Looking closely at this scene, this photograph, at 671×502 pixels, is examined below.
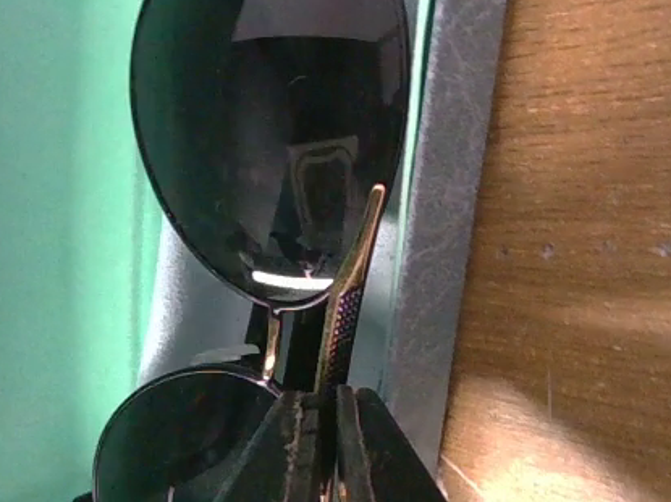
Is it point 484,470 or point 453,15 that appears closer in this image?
point 453,15

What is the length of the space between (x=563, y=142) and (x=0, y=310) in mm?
108

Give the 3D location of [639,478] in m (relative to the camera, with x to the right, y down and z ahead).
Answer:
(0.041, 0.031, 0.088)

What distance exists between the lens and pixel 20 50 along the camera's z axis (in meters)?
0.12

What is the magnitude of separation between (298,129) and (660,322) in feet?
0.18

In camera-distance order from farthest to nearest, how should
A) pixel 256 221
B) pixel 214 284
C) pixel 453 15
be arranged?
pixel 214 284, pixel 256 221, pixel 453 15

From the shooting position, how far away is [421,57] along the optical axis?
8.0cm

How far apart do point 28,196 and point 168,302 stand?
3.5 cm

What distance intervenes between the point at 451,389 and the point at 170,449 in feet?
0.16

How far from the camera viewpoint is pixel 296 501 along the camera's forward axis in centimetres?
6.7

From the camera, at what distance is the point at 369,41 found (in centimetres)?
8.8

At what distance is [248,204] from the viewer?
102 mm

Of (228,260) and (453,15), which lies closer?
(453,15)

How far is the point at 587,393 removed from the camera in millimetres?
91

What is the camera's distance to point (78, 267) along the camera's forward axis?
5.30 inches

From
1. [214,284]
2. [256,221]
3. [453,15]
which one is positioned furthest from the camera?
[214,284]

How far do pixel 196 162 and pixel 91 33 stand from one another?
43 mm

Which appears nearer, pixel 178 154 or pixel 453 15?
pixel 453 15

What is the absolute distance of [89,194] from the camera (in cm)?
13.2

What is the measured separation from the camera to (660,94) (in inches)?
3.09

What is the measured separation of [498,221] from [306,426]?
42mm

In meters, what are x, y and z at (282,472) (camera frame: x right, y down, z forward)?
(-0.006, 0.024, 0.070)

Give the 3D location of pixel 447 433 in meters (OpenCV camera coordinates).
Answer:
(0.019, 0.031, 0.110)
